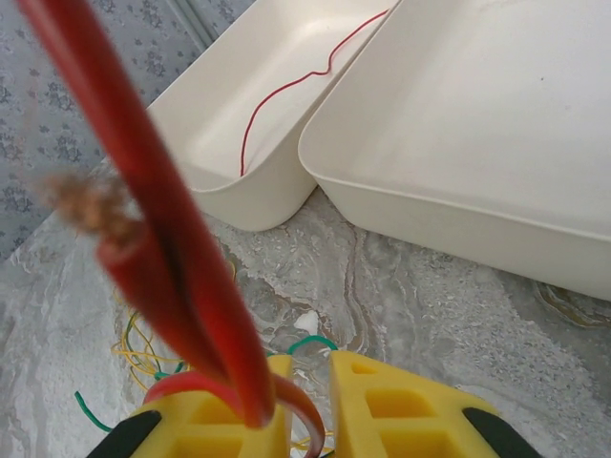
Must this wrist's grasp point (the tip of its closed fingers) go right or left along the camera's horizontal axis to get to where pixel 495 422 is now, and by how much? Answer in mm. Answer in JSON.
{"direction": "right", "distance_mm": 29}

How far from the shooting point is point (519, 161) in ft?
0.902

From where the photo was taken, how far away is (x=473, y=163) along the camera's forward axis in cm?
29.3

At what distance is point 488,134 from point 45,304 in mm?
512

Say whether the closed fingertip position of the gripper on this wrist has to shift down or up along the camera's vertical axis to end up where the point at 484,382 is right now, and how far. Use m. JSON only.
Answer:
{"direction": "down", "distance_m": 0.050}

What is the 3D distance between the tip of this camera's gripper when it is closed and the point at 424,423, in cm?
3.8

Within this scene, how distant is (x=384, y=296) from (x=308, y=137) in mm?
130

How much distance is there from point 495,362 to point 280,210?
0.197 metres

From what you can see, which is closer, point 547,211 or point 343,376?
point 343,376

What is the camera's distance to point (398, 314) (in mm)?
252

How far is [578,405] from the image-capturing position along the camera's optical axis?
0.606 feet

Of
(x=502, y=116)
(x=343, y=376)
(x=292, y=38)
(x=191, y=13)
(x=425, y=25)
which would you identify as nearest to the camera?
(x=343, y=376)

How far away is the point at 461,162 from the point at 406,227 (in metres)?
0.093

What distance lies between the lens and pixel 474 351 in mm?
219

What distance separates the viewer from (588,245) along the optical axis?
0.161 meters

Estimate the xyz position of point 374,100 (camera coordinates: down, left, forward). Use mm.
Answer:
(-117, -62, 338)

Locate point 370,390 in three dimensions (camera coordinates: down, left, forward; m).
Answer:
(0.031, -0.012, 0.071)

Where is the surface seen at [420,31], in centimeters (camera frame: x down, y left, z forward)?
(-19.5, -11.2, 36.4)

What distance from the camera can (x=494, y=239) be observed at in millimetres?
200

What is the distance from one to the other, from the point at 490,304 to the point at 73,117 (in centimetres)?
70.2

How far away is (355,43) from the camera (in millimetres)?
479

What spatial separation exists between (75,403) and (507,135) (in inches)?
17.09

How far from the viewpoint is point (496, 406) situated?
7.81 inches

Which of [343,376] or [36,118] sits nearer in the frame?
[343,376]

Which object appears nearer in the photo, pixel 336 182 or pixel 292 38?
pixel 336 182

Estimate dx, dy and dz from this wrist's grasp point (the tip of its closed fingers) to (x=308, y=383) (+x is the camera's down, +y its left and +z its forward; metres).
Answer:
(0.068, 0.000, 0.157)

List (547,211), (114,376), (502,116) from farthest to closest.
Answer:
1. (114,376)
2. (502,116)
3. (547,211)
